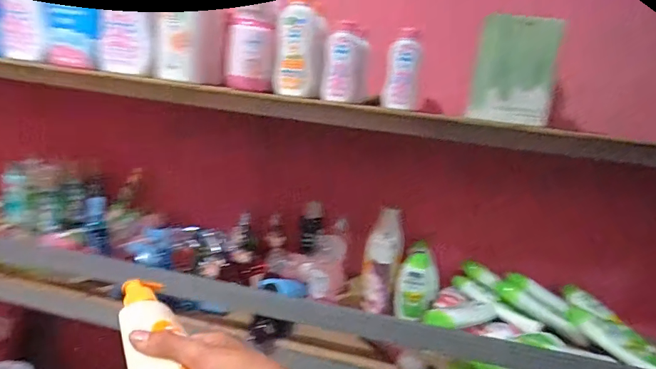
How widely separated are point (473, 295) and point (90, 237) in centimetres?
69.8

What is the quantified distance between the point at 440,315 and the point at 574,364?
0.183 metres

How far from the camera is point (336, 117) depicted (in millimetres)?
752

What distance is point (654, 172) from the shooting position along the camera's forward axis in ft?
2.108

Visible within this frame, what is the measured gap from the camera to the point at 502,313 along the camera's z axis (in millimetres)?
739

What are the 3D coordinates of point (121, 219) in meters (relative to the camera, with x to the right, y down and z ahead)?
(-0.428, 0.072, 0.868)

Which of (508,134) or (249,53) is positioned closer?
(249,53)

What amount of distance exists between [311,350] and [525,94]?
1.611 ft

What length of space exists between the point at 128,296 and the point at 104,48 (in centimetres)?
46.0

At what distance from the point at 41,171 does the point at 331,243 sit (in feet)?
1.999

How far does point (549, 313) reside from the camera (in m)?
0.723

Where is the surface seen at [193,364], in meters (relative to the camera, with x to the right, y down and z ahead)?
(-0.116, 0.156, 0.363)

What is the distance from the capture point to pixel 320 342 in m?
0.612

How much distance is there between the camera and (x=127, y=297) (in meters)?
0.436

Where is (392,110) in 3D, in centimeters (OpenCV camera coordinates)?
(10.4, -11.9, 67.7)

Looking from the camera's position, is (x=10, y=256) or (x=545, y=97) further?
(x=10, y=256)

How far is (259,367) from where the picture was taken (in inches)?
14.48

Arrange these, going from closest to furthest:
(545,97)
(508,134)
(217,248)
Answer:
(545,97)
(217,248)
(508,134)

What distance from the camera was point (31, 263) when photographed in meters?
0.707

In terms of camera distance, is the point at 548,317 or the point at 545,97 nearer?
the point at 545,97

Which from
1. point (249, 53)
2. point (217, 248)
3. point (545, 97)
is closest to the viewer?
point (545, 97)

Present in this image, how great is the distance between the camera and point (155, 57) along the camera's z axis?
0.685 metres

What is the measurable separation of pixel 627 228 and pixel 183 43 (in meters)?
0.918
